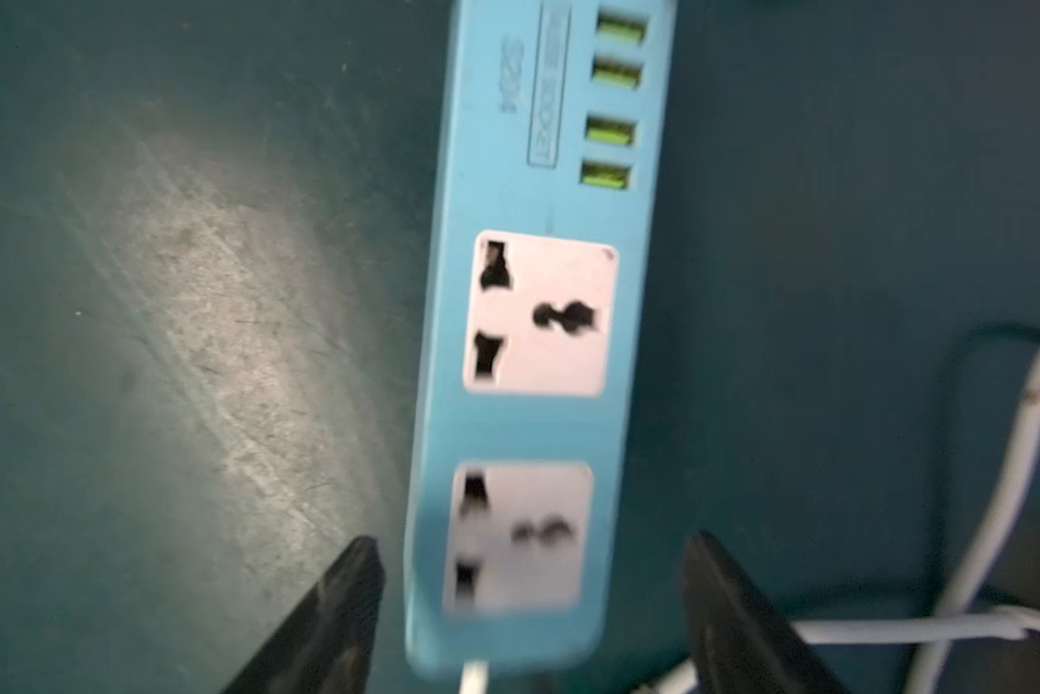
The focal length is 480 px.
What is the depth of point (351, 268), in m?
0.17
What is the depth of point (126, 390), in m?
0.17
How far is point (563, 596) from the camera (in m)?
0.11
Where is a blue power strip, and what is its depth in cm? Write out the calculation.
Position in the image: (561, 28)
Endpoints: (427, 290), (640, 312)
Span in the image = sqrt((640 - 427)**2 + (312 - 290)**2) = 214 px
Actual span ~ 4.9 cm
Depth = focal length * actual span / span in the image = 480 * 4.9 / 214 = 11.0 cm
